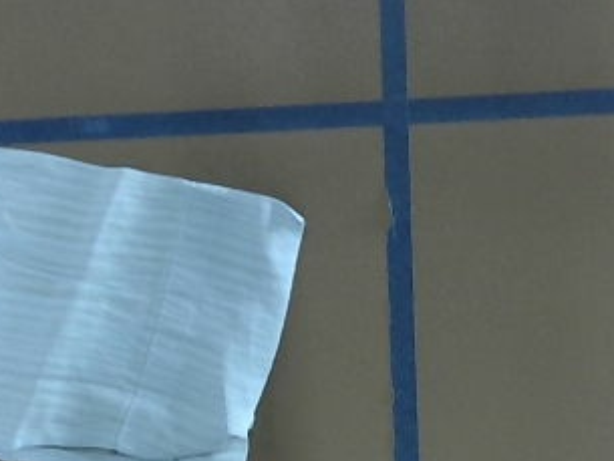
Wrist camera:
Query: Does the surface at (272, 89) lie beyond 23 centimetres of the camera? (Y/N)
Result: Y
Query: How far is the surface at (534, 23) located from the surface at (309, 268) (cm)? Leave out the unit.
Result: 13.0
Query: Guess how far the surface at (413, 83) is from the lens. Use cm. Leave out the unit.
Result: 37.2
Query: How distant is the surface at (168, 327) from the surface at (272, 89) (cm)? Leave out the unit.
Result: 10.4
